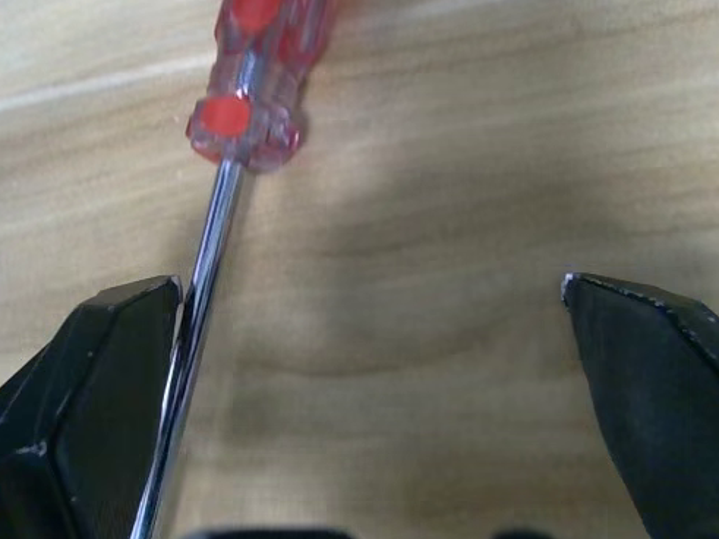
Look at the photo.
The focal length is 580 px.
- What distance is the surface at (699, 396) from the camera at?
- 7.3 cm
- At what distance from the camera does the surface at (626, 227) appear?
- 11.1 cm
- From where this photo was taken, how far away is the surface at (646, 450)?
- 8.4 cm
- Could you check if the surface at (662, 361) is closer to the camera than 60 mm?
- no
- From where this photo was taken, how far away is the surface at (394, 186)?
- 11.9 cm
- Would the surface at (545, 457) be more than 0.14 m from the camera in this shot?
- no
